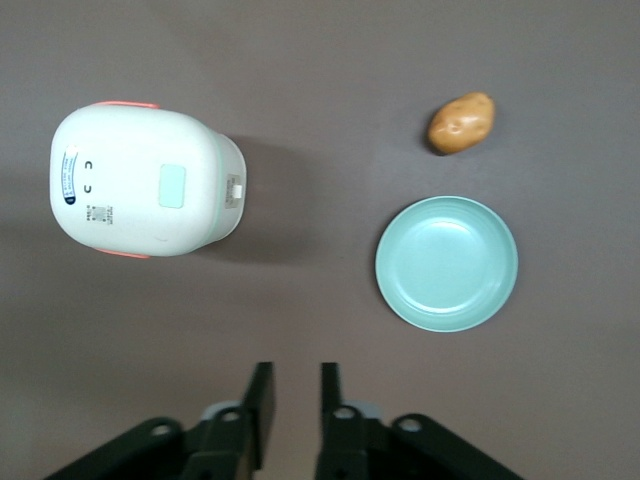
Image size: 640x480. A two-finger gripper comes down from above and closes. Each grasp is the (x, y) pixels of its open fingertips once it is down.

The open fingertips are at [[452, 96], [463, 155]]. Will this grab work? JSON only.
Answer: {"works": true}

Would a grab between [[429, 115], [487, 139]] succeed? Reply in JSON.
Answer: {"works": true}

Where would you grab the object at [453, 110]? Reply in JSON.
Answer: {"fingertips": [[445, 97], [473, 153]]}

